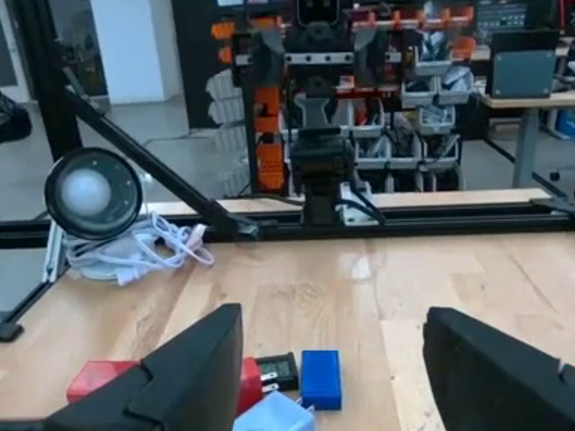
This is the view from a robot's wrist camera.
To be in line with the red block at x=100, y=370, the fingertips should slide 17.6 cm to the left.
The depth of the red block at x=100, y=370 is 43.1 cm.
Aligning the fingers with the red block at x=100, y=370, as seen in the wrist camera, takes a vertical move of 20.8 cm down.
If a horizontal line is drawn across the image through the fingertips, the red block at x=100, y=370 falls below it.
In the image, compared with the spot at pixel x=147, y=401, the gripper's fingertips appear higher.
